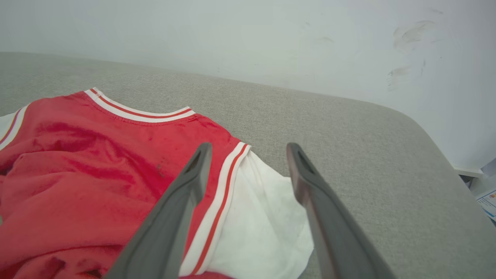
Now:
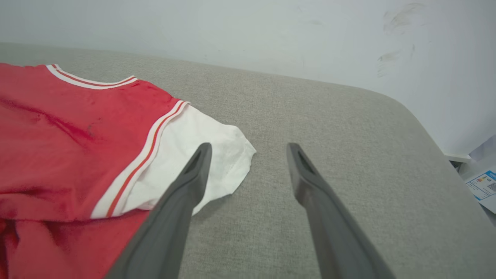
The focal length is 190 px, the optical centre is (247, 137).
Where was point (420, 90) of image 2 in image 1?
[430, 104]
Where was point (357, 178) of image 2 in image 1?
[371, 196]
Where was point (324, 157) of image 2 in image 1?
[338, 174]
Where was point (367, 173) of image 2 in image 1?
[381, 191]
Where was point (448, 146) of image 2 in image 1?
[459, 160]
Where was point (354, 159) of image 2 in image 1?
[367, 177]
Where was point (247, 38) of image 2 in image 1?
[259, 52]
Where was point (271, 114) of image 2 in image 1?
[285, 130]
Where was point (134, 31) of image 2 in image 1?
[150, 44]
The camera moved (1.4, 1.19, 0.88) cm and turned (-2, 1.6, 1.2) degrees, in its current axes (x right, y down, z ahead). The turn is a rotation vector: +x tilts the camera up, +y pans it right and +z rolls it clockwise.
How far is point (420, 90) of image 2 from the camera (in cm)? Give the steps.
Same point in image 1: (430, 104)
Lens distortion: too large to triangulate
Estimated depth ≈ 52.5 cm
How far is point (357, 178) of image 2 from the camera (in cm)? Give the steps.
Same point in image 1: (371, 196)
Lens distortion: small
Corrected for the turn = (371, 196) rotated by (2, -1.6, -1.2) degrees = (364, 185)
Disparity in x = 364 − 357 = 7 px, too small to triangulate
Estimated depth ≈ 21.5 cm
